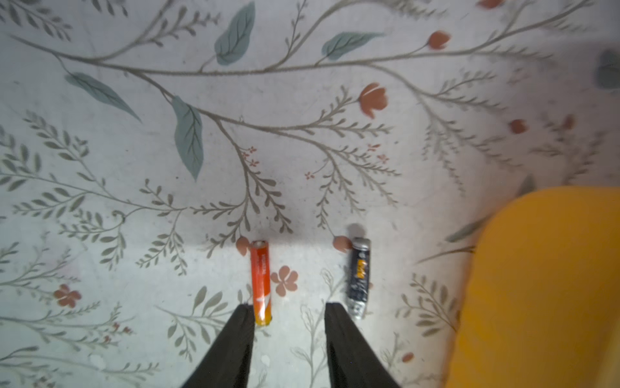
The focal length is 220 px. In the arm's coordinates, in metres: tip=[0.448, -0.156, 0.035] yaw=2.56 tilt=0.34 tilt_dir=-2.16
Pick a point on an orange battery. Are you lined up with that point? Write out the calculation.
Orange battery: at (259, 248)
Where the gripper would land: (295, 275)
Error right in the image ≈ -0.020 m
Error up in the image ≈ 0.019 m
Image right, in the arm's axes = (cos(yaw), sin(yaw)) = (cos(2.56), sin(2.56)) = (-0.836, 0.549)
Image up, in the arm's axes = (-sin(yaw), cos(yaw)) = (-0.549, -0.836)
Move = error right * image right + error up * image up = -0.020 * (-0.836, 0.549) + 0.019 * (-0.549, -0.836) = (0.006, -0.027) m
Goal = tip + move = (0.448, -0.156) + (0.006, -0.027) = (0.454, -0.183) m
Distance to move = sqrt(0.006^2 + (-0.027)^2) = 0.028 m
Lined up (within 0.02 m)? 0.028 >= 0.02, so no
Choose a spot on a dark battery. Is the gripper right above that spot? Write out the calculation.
Dark battery: at (360, 253)
Where the gripper would land: (295, 275)
Error right in the image ≈ 0.036 m
Error up in the image ≈ 0.016 m
Image right, in the arm's axes = (cos(yaw), sin(yaw)) = (cos(2.56), sin(2.56)) = (-0.836, 0.549)
Image up, in the arm's axes = (-sin(yaw), cos(yaw)) = (-0.549, -0.836)
Move = error right * image right + error up * image up = 0.036 * (-0.836, 0.549) + 0.016 * (-0.549, -0.836) = (-0.039, 0.006) m
Goal = tip + move = (0.448, -0.156) + (-0.039, 0.006) = (0.409, -0.150) m
Distance to move = sqrt((-0.039)^2 + 0.006^2) = 0.039 m
Lined up (within 0.02 m)? 0.039 >= 0.02, so no
